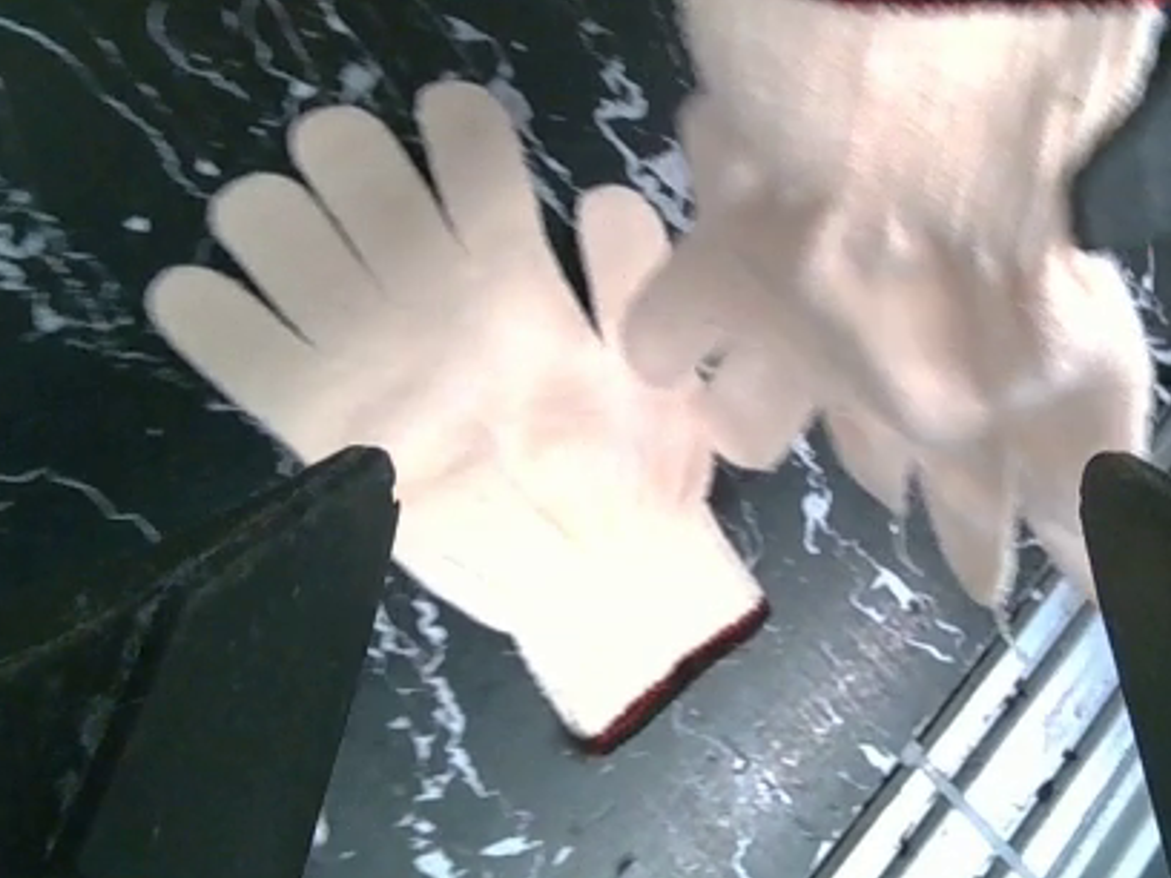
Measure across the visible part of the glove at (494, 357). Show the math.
True size ~ 20.9 cm
Opposite edges: (293, 162), (761, 615)
Size in pixels = sqrt((761 - 293)**2 + (615 - 162)**2) = 651 px
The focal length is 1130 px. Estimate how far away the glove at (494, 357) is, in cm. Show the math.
Depth = focal length * true size / size in pixels = 1130 * 20.9 / 651 = 36.3 cm
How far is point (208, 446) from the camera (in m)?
0.327
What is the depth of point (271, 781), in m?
0.113
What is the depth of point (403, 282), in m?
0.353
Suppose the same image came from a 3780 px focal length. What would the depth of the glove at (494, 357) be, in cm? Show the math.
Depth = focal length * true size / size in pixels = 3780 * 20.9 / 651 = 121.4 cm
